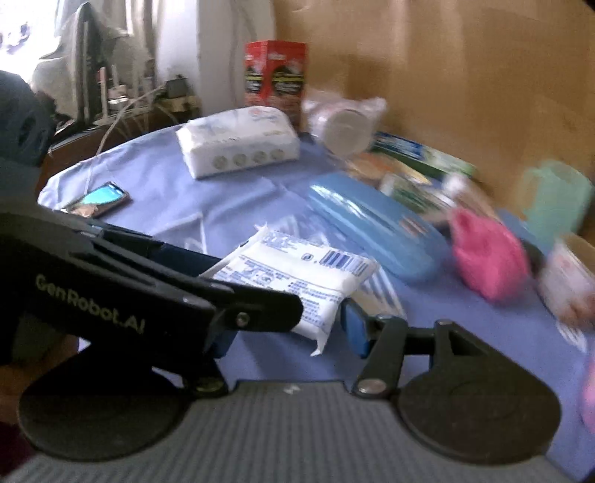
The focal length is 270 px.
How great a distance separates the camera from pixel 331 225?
9.96 inches

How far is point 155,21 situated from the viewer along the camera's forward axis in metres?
0.70

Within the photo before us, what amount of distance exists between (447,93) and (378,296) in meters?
0.38

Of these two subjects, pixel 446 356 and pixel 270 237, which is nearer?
pixel 446 356

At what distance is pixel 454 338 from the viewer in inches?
3.00

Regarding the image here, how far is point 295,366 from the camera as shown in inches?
5.57

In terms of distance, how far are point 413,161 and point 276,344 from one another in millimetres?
350

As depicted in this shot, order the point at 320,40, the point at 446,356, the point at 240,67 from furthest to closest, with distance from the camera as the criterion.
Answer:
the point at 240,67, the point at 320,40, the point at 446,356

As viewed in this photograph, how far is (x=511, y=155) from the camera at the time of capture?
0.31m

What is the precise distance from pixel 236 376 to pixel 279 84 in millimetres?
445

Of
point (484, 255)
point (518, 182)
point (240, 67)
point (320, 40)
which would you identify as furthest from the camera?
point (240, 67)

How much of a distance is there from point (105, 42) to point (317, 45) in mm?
604

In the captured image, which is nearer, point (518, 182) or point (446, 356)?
point (446, 356)

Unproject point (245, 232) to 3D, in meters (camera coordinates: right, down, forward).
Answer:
(-0.038, -0.005, 0.242)

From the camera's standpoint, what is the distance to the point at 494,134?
32.3 cm

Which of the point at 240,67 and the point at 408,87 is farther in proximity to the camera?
the point at 240,67

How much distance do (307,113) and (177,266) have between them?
0.39 m

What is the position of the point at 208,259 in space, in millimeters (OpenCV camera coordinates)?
(-52, 14, 172)

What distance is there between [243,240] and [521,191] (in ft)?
1.38

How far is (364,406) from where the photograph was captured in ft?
0.16

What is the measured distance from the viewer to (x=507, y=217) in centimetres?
28.7

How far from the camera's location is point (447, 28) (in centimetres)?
29.1

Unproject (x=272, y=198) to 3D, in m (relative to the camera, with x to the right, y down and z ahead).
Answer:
(-0.018, -0.042, 0.291)
